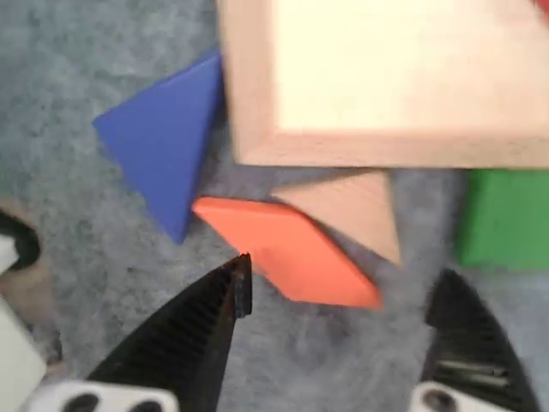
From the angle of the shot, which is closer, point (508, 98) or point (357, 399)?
point (508, 98)

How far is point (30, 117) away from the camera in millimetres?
124

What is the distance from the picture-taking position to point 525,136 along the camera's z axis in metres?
0.117

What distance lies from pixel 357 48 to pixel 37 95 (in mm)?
97

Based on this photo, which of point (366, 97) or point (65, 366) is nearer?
point (366, 97)

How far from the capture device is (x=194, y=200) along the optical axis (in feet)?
0.424

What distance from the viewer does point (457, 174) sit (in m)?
0.128

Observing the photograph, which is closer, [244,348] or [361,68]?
[361,68]

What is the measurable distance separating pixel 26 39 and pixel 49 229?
6.6 cm

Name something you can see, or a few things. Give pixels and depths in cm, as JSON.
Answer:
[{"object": "indigo triangle", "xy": [167, 138], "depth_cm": 11.7}, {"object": "orange parallelogram", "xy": [292, 252], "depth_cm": 13.4}, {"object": "green square", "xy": [506, 219], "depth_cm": 12.5}, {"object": "tan triangle", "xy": [352, 210], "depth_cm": 12.5}]

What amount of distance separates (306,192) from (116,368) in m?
0.071

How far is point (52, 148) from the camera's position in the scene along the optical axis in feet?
0.422

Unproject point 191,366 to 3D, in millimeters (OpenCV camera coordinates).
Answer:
(-17, 35, 83)

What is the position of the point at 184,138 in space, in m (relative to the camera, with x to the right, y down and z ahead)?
(-0.026, -0.019, 0.116)

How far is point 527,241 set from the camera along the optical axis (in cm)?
12.9

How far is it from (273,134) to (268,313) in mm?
78

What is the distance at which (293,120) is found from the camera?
0.389ft

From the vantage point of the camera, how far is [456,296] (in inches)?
4.13
